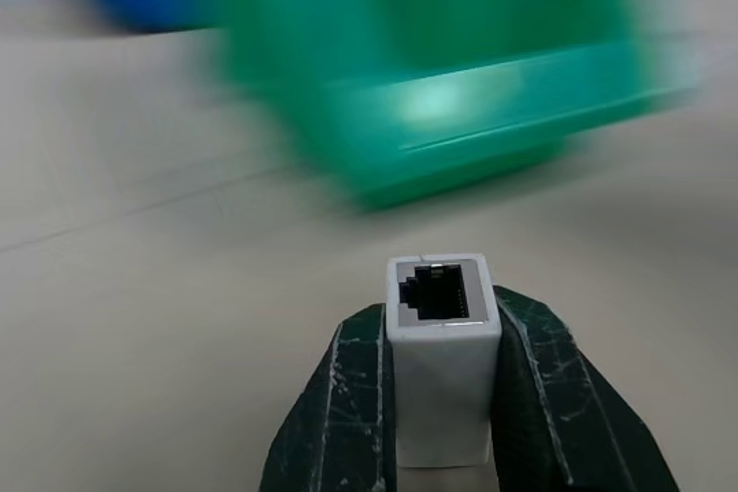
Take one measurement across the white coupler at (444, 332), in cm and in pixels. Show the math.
True size ~ 3.7 cm
Endpoints: (440, 255), (451, 467)
Apparent size = sqrt((451 - 440)**2 + (467 - 255)**2) = 212 px
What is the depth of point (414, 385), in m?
0.09
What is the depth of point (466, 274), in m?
0.09
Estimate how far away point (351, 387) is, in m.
0.07
